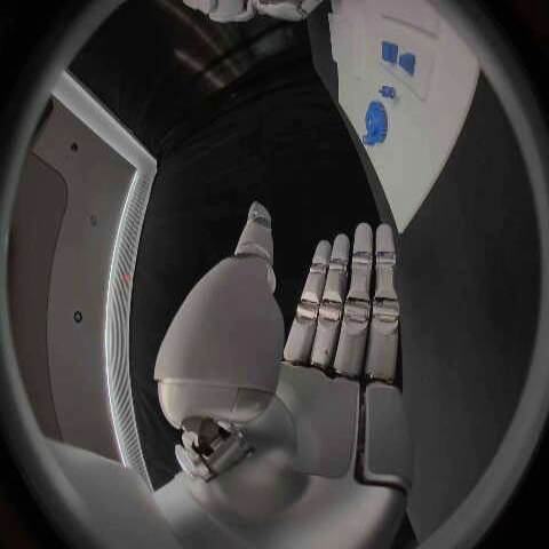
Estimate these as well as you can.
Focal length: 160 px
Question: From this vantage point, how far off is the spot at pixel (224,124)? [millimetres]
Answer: 1135mm.

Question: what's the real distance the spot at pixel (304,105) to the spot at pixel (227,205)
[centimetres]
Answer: 88.9cm.

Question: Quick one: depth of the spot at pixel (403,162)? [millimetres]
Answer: 158mm.

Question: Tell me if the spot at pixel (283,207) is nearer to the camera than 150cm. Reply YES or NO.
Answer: YES.

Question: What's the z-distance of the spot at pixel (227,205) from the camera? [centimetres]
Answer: 89.5cm.

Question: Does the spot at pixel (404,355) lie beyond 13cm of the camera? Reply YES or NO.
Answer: YES.

